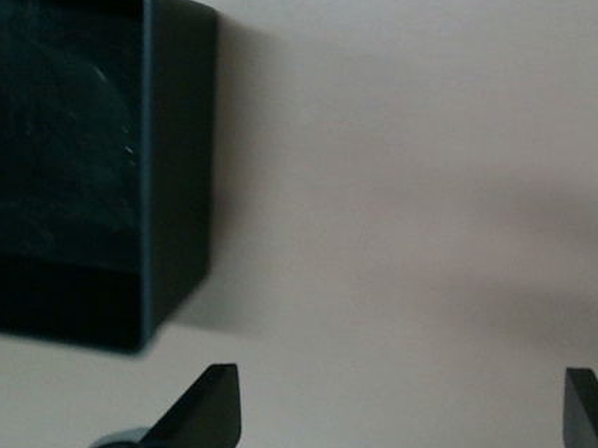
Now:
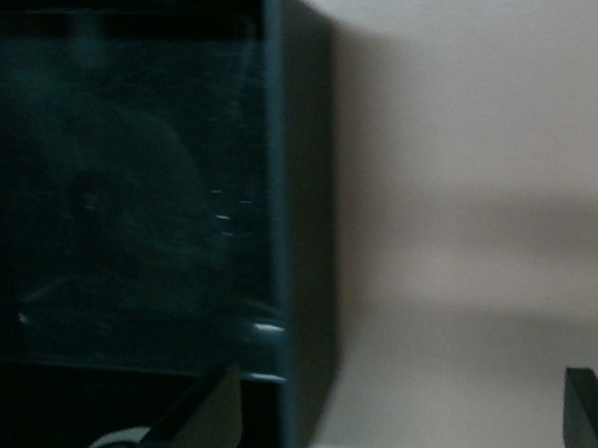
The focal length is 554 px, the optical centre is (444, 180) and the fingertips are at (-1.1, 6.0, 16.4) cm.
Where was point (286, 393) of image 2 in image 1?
[145, 281]
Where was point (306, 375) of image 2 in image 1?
[162, 266]
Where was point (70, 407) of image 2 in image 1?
[1, 278]
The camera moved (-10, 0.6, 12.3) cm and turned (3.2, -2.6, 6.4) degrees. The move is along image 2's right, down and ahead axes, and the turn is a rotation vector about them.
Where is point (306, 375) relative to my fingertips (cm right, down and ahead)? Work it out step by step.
Same point in image 1: (162, 266)
Lens distortion: small
Without the rotation = (162, 266) rotated by (-3.2, 2.6, -6.4) degrees = (203, 325)
Parallax in x = 203 − 306 = -103 px
Pixels from centre = 203 − 444 = -241 px
Depth = (focal length × move right − pixels from centre × move ahead) / parallax = (554 × (-10) − (-241) × 12.3) / (-103) = (-5540 − (-2964.3)) / (-103) = -2575.7 / (-103) = 25.0 cm
Right of the camera = (x − centre x) × depth / focal length = (306 − 444) × 25.0 / 554 = -6.2 cm
Down from the camera = (y − centre y) × depth / focal length = (375 − 180) × 25.0 / 554 = 8.8 cm
Offset = (right, down, depth) − fingertips = (-6.2, 8.8, 25.0) − (-1.1, 6.0, 16.4) = (-5.1, 2.8, 8.6) cm
Between the fingers? no
